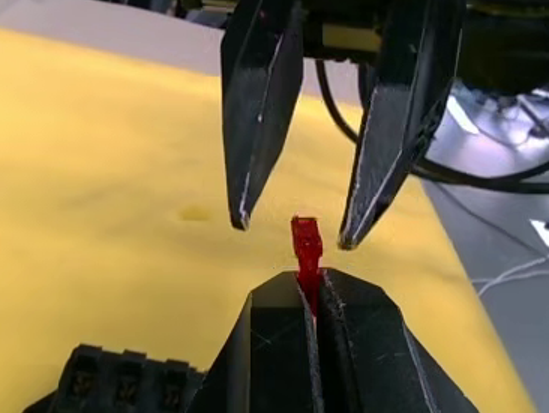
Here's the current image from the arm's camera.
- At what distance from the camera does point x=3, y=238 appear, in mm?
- 273 mm
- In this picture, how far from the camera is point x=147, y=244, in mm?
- 296 mm
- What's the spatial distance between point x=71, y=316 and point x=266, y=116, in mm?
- 158 mm
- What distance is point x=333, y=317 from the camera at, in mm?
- 78 mm
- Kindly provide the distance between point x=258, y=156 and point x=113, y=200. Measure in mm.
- 220 mm
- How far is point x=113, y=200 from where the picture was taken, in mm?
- 322 mm
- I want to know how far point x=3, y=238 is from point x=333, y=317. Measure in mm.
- 238 mm
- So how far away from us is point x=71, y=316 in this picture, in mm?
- 241 mm
